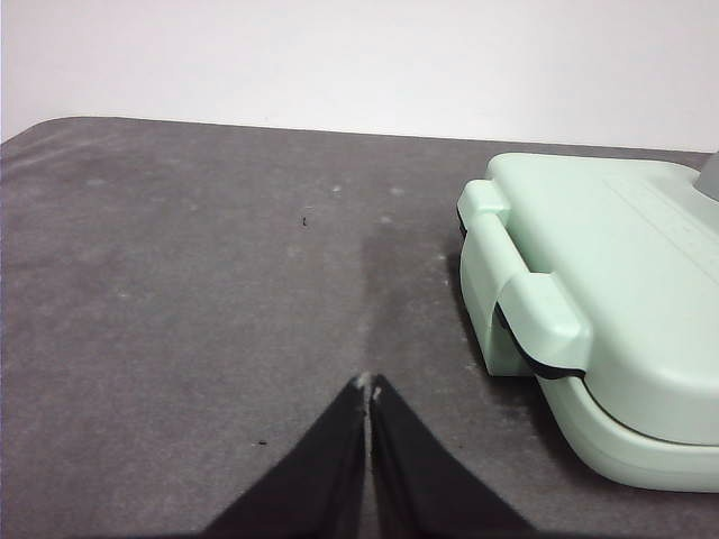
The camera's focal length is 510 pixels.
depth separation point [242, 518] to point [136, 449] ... 17.8 cm
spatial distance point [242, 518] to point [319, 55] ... 66.0 cm
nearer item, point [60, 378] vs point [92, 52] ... point [60, 378]
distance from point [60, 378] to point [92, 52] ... 51.5 cm
